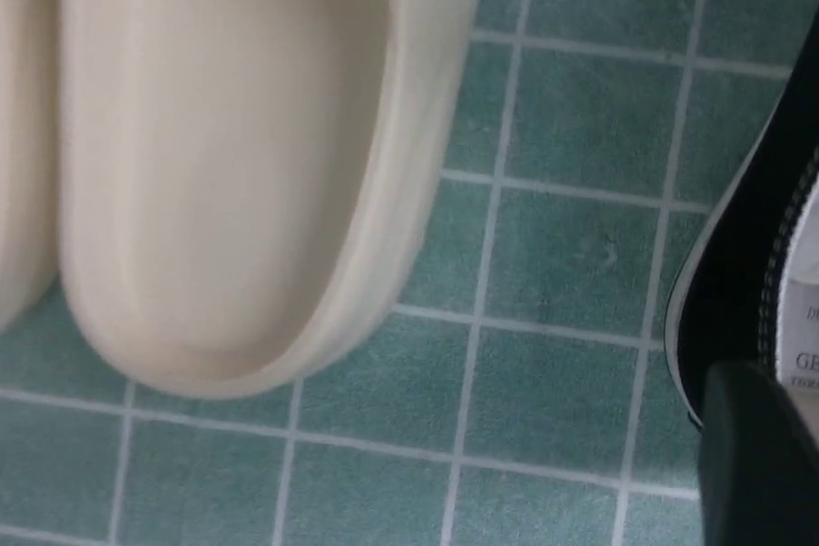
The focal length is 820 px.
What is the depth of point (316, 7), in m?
0.217
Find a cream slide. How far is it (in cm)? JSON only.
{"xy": [271, 6], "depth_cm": 21.8}
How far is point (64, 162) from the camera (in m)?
0.206
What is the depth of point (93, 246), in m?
0.213
